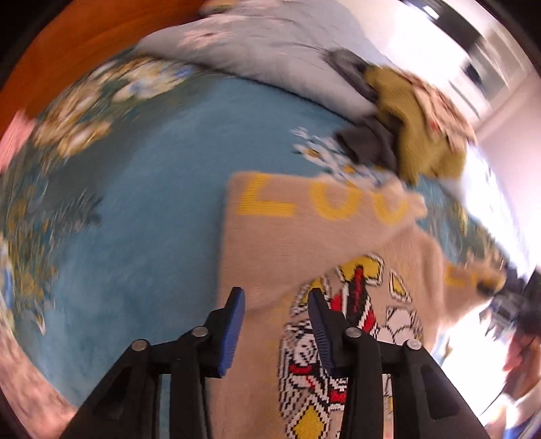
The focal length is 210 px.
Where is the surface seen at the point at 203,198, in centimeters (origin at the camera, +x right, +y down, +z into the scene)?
(-8.7, -4.8, 24.9)

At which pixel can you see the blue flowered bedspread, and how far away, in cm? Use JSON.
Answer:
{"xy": [145, 236], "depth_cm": 21.5}

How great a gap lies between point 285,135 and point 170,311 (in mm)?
310

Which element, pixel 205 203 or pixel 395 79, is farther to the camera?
pixel 395 79

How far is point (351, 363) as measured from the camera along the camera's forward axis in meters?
0.062

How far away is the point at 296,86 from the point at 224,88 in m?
0.146

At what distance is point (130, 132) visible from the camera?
25.6 cm

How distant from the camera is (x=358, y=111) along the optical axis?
34.0 cm

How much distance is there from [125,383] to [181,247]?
0.187 meters

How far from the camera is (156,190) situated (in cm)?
23.7

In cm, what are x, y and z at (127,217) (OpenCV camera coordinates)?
(-18.5, -2.4, 21.6)

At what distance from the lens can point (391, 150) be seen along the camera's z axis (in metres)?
0.303

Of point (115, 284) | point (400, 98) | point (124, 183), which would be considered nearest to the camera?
point (115, 284)

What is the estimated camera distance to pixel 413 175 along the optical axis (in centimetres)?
31.3

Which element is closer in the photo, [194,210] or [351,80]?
[194,210]

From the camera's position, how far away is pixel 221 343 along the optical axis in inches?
2.83

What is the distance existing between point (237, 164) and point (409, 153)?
300 millimetres

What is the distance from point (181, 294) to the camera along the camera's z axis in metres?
0.204

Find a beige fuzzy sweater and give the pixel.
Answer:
[297, 236]
